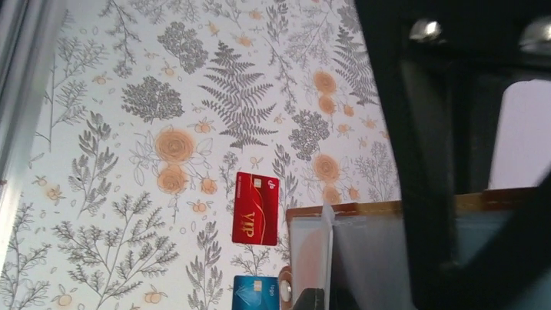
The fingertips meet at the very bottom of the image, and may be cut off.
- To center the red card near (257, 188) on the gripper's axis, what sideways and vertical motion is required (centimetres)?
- 8.9 cm to the left / 10.1 cm down
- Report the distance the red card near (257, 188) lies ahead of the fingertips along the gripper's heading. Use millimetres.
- 288 mm
